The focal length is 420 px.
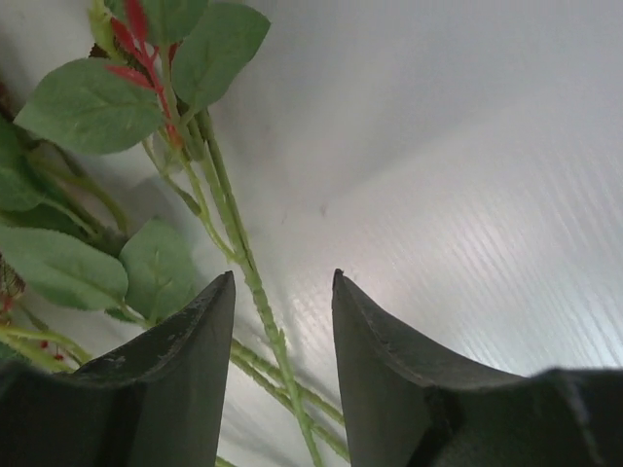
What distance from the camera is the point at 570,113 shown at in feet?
0.480

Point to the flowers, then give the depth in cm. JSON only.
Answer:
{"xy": [54, 263], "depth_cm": 15.9}

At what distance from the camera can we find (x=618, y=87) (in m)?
0.141

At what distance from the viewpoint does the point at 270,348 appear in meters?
0.210

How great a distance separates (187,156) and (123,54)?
0.039 metres

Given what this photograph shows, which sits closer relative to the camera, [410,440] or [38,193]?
[410,440]

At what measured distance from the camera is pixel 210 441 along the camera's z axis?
0.316 ft

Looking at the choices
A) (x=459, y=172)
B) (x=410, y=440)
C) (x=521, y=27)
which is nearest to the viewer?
(x=410, y=440)

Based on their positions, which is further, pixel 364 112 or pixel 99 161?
pixel 99 161

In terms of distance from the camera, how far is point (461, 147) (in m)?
0.156

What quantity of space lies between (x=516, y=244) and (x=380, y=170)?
62mm

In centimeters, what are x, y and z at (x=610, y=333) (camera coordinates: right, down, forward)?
(12.6, 4.2, 18.3)

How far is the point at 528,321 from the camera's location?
18.6cm

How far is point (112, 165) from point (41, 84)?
56 mm

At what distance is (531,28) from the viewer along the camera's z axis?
5.38 inches

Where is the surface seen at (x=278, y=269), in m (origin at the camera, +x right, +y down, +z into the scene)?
(-0.015, 0.017, 0.190)

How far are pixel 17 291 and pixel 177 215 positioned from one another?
0.085 m

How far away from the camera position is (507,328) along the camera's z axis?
0.189 meters
